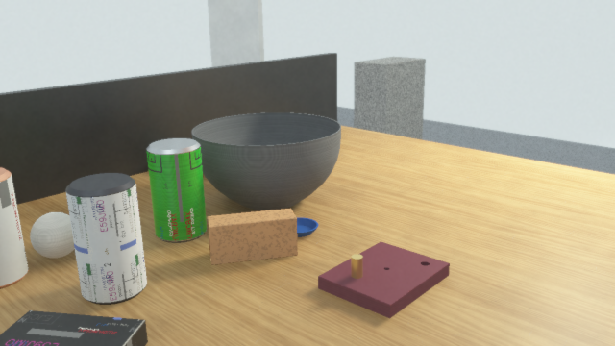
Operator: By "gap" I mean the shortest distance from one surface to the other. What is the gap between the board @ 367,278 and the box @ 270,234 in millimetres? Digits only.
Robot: 71
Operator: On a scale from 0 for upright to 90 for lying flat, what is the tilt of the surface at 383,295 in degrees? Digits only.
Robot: 89
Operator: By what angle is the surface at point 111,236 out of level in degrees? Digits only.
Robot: 90
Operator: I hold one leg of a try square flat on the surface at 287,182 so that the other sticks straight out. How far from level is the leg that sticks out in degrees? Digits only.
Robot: 23
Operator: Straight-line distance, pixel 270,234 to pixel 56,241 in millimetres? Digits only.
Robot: 247
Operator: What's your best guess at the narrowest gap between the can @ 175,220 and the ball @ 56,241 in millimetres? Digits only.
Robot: 89
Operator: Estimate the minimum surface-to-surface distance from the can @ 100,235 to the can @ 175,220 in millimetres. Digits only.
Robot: 88
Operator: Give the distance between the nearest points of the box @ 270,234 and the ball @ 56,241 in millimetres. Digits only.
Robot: 156
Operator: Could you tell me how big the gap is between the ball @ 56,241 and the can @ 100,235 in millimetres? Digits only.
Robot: 71
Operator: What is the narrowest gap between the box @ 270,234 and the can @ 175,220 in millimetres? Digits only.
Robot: 44
